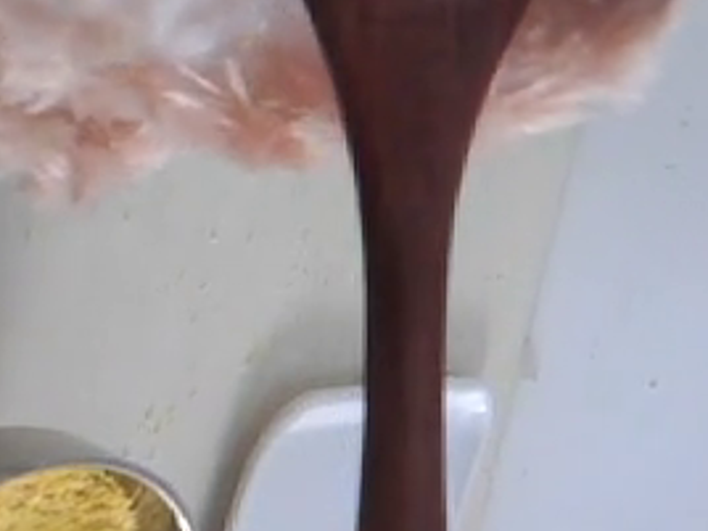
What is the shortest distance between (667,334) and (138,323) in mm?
297

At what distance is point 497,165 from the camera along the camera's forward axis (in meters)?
0.523

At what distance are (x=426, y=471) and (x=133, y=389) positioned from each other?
265 millimetres

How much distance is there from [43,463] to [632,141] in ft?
1.271

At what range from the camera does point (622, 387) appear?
1.945 ft

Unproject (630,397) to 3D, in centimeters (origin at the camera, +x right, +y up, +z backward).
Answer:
(12.7, -6.1, -59.1)

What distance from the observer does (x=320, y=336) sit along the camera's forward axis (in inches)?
17.54

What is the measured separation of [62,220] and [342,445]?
195mm

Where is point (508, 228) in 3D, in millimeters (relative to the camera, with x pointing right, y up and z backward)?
(66, 16, -552)

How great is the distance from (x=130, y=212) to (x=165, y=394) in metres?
0.065

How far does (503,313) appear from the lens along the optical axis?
1.906ft

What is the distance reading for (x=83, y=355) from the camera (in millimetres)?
340

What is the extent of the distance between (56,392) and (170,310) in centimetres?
4.4

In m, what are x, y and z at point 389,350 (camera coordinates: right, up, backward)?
(0.003, -0.007, -0.110)

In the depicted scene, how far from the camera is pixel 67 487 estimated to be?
0.269 meters

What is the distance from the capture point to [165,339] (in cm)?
36.8

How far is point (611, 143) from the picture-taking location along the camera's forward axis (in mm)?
575

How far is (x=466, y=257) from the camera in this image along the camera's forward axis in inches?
20.66
